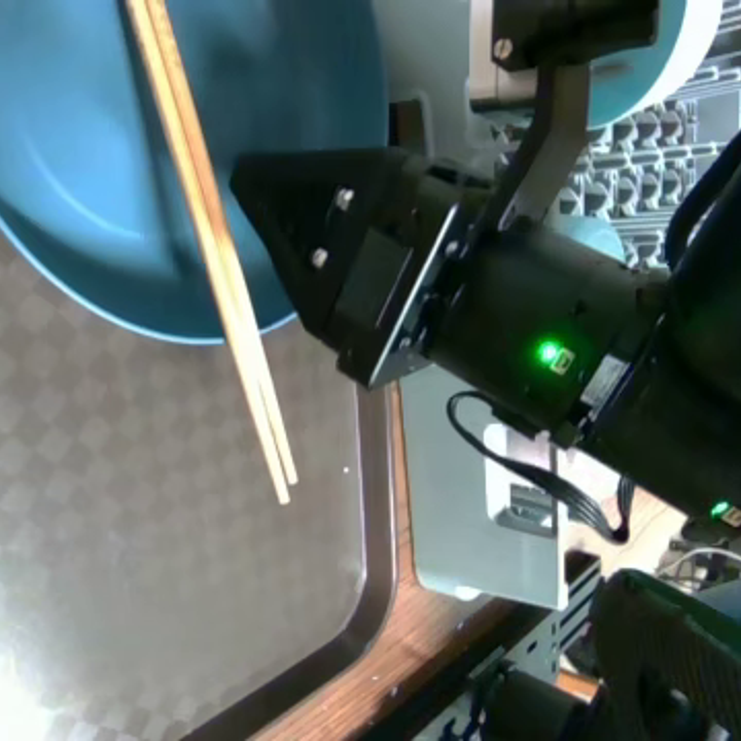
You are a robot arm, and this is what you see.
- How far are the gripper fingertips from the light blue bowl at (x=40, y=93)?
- 227 mm
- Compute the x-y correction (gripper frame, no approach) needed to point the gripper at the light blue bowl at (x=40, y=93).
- left: 89 mm and up: 56 mm
